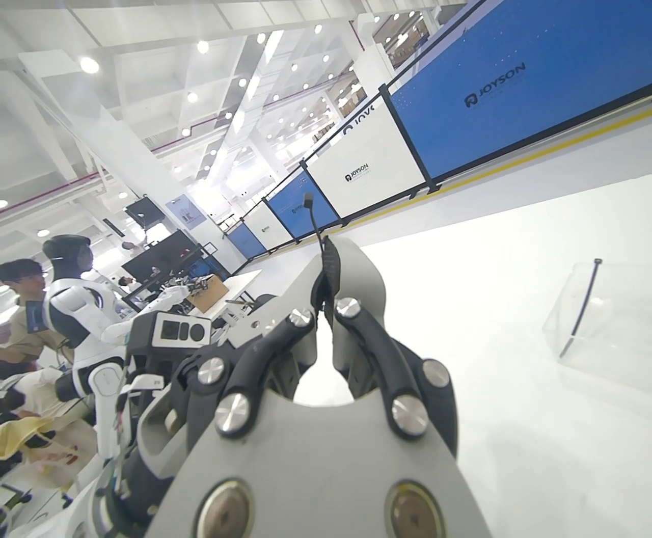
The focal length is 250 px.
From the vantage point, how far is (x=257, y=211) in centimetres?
452.0

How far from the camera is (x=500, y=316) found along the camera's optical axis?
27.7 cm

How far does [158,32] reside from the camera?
368.0 cm

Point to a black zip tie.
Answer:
[585,305]

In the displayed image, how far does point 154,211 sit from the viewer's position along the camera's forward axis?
15.550 feet

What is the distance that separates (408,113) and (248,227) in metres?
3.940

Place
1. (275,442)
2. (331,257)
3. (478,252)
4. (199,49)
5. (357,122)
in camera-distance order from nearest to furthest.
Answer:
(275,442), (331,257), (478,252), (357,122), (199,49)

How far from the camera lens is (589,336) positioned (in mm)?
212

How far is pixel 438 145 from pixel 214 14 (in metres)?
4.720

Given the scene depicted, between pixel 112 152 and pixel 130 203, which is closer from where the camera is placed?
pixel 112 152

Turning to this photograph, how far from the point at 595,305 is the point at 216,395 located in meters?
0.339

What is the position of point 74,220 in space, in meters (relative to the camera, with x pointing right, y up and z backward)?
(-5.140, 0.742, -4.561)

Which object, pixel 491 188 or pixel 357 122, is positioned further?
pixel 357 122

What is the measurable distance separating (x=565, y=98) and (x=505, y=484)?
237.6 centimetres

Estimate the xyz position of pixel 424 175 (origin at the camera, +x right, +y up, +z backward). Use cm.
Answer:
(100.6, 85.9, -238.7)

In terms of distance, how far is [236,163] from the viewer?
219.05 inches

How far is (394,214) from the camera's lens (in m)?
2.538

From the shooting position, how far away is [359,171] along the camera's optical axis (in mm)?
2770

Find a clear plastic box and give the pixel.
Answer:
(607, 326)
